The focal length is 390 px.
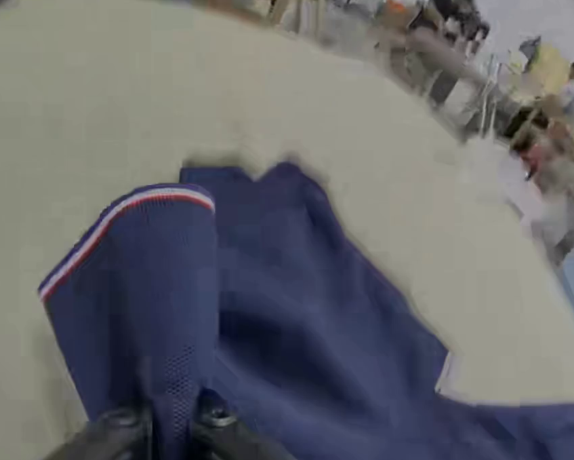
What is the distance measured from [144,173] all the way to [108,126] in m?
0.066

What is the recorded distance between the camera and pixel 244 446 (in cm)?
8.3

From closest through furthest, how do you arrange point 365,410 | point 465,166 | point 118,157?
point 365,410 → point 118,157 → point 465,166

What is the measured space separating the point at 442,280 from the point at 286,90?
1.078 ft

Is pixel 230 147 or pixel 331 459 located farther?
pixel 230 147

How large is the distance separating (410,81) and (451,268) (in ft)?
12.430

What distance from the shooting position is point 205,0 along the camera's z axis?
1.013 m

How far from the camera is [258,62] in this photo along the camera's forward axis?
575 millimetres

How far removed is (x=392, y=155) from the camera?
1.751 feet

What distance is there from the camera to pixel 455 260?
16.19 inches

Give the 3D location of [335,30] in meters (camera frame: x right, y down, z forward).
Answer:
(0.673, -2.242, 4.095)

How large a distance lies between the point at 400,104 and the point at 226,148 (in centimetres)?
57.1

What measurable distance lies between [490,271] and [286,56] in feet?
1.621

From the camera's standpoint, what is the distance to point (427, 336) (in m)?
0.290

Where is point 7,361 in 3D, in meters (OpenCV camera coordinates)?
(-0.128, 0.065, 0.141)

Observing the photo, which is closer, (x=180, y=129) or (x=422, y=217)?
(x=180, y=129)

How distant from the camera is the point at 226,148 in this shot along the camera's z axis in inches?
13.79

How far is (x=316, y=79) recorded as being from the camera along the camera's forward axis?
639 mm

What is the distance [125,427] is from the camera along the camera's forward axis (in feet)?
0.269

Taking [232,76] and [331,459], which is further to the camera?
[232,76]

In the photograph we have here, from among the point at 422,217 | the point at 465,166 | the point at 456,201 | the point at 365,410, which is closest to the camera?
the point at 365,410

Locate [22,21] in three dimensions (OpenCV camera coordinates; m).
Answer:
(-0.336, -0.291, 0.381)

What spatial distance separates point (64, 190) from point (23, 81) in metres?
0.166
